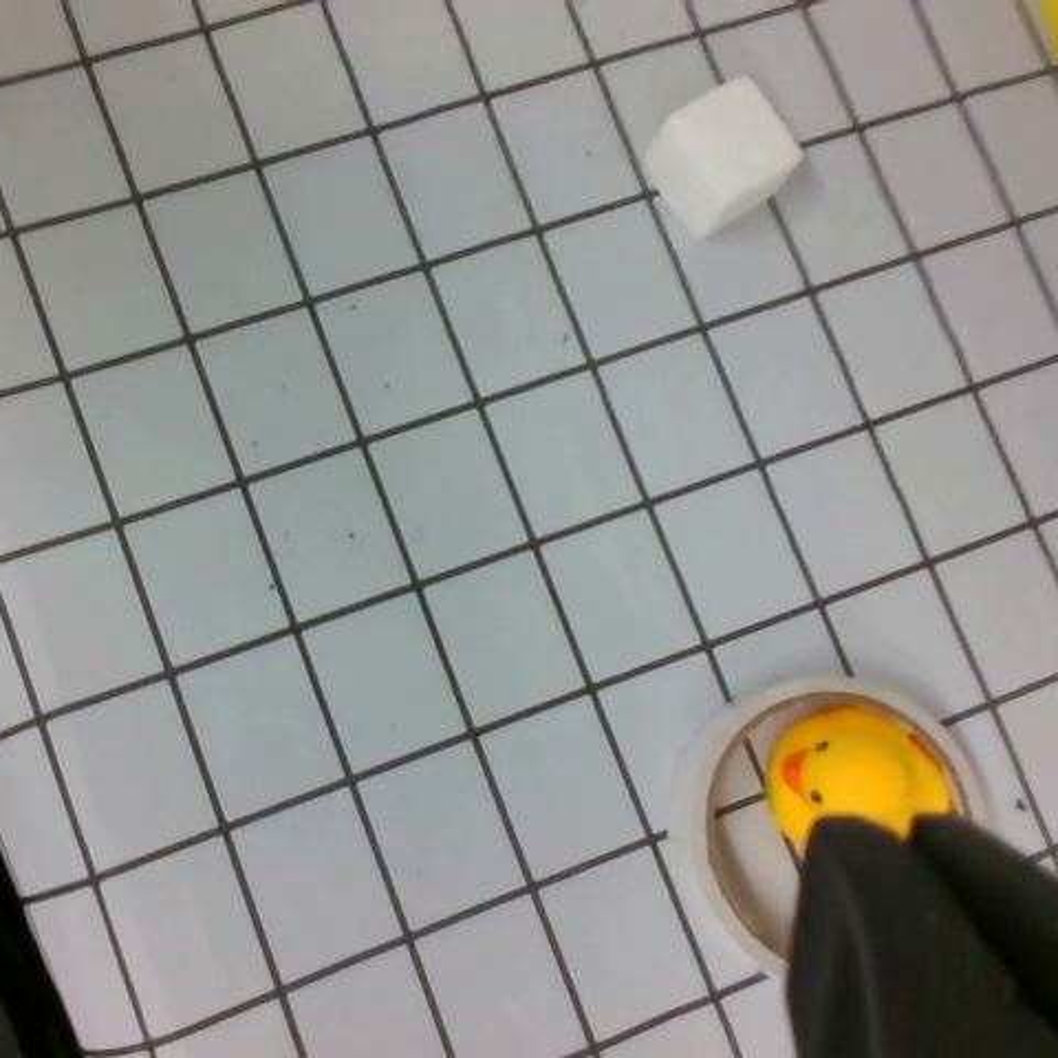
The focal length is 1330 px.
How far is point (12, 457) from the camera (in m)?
0.406
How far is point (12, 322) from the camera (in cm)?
41.4
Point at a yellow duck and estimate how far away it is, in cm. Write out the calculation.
Position in the image: (845, 768)
Edge pixels: (766, 787), (937, 757)
Span in pixels = sqrt((937 - 766)^2 + (787 - 757)^2) = 174 px
Physical span ≈ 5.3 cm
Distance = focal length * physical span / span in pixels = 1330 * 5.3 / 174 = 40.5 cm
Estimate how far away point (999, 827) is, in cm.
41.9
